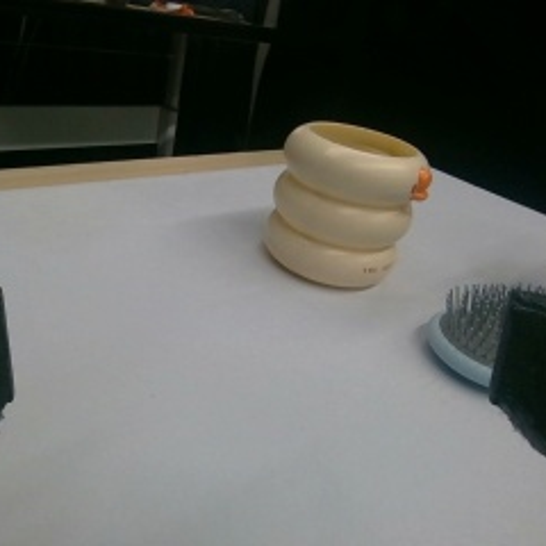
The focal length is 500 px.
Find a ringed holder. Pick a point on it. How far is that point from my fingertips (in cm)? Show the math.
Where the fingertips would meet: pixel (249, 305), depth ≈ 11.4 cm
Ringed holder: pixel (346, 205), depth ≈ 32.9 cm
Ahead = object depth - fingertip depth = 32.9 - 11.4 = 21.5 cm
Right of the fingertips ≈ 8.3 cm
Down from the fingertips ≈ -5.2 cm
Total distance = sqrt(ahead^2 + right^2 + down^2) = sqrt(21.5^2 + 8.3^2 + (-5.2)^2) = 23.6 cm
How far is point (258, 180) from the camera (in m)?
0.541
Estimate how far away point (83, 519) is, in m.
0.183
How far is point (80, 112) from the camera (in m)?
1.726
